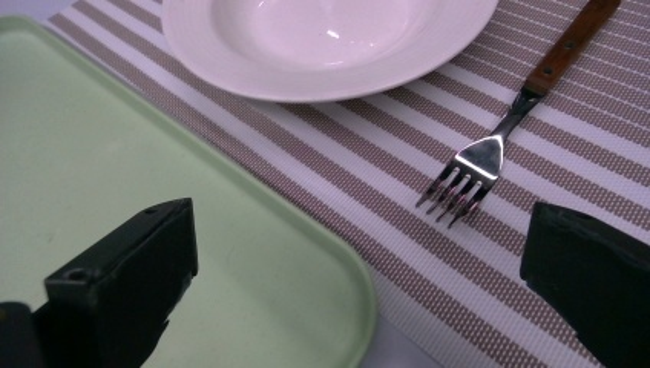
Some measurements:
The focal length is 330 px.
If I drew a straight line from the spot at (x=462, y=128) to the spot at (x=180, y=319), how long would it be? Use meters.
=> A straight line from the spot at (x=462, y=128) to the spot at (x=180, y=319) would be 0.176m long.
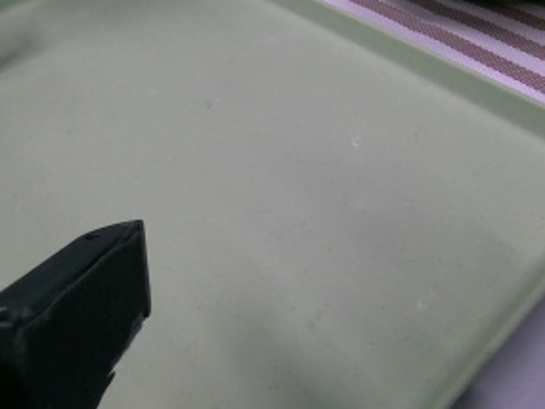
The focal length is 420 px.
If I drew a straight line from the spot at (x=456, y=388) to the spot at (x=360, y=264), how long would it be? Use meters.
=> A straight line from the spot at (x=456, y=388) to the spot at (x=360, y=264) would be 0.050m long.
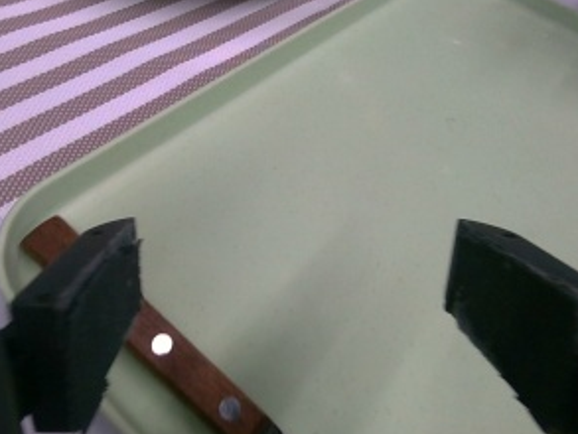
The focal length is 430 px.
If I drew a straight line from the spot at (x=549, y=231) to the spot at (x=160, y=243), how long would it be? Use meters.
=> A straight line from the spot at (x=549, y=231) to the spot at (x=160, y=243) would be 0.175m long.
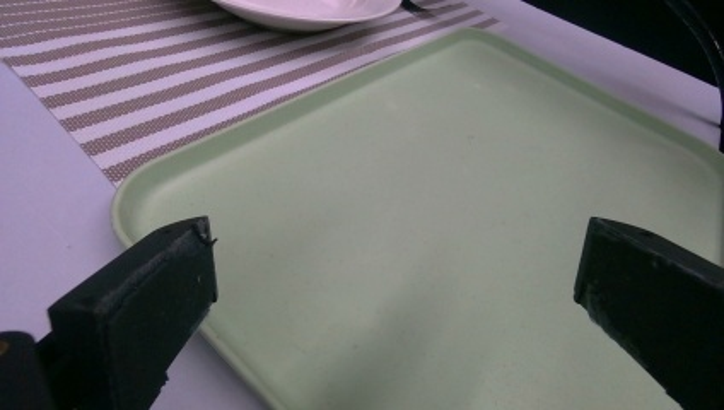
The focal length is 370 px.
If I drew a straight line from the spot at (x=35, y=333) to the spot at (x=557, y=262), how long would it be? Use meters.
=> A straight line from the spot at (x=35, y=333) to the spot at (x=557, y=262) would be 0.237m long.
